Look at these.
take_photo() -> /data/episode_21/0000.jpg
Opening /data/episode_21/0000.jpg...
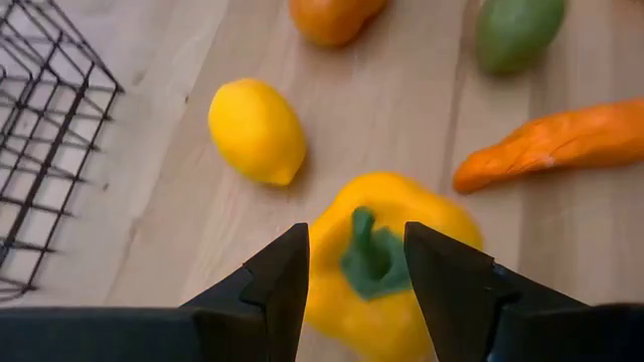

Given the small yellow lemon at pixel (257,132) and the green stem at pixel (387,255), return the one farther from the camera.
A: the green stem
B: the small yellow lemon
B
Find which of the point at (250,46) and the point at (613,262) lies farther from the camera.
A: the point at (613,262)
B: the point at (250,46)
B
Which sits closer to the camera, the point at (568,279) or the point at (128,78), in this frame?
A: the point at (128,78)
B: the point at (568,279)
B
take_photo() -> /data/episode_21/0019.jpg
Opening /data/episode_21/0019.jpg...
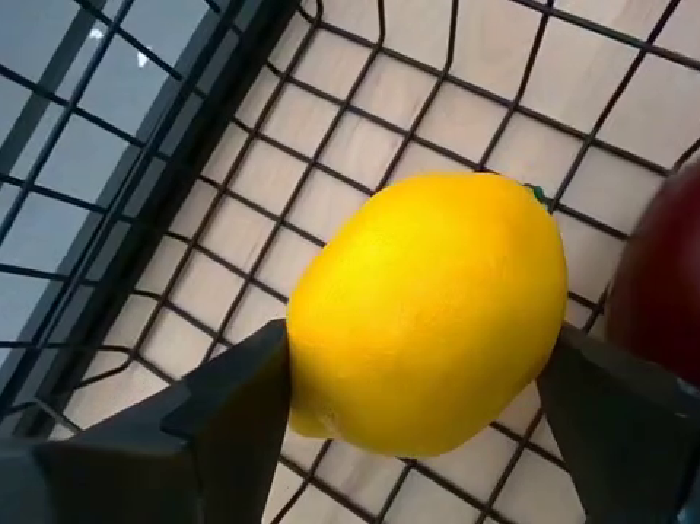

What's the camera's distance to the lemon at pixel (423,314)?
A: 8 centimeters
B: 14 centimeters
A
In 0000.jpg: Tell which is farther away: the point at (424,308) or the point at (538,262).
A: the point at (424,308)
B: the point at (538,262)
B
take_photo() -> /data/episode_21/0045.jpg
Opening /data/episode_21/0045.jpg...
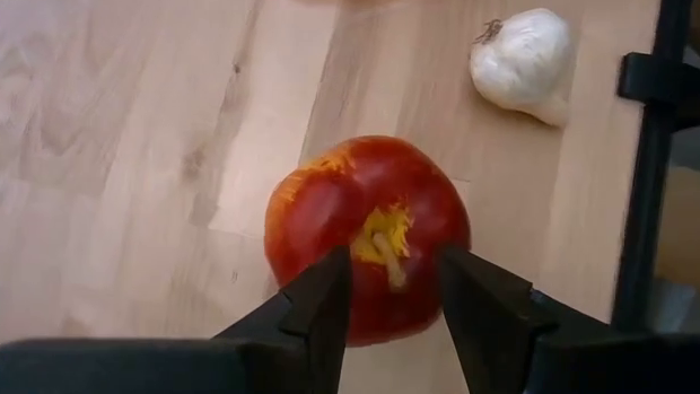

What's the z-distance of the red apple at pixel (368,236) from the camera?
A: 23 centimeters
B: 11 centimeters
B
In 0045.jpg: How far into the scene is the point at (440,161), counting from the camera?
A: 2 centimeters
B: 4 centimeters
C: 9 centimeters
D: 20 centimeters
D
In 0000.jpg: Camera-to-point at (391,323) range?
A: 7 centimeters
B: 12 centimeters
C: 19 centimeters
B
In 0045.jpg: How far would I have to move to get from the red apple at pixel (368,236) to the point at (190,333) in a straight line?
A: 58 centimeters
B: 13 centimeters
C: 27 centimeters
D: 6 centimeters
B
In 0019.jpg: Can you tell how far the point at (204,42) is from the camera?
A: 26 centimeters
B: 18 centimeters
B
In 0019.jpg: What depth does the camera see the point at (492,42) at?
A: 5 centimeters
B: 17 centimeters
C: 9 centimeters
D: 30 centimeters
B
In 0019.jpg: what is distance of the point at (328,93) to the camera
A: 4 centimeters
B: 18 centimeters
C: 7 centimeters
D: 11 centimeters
B
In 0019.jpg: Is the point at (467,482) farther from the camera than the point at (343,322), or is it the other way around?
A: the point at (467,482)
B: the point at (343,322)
A
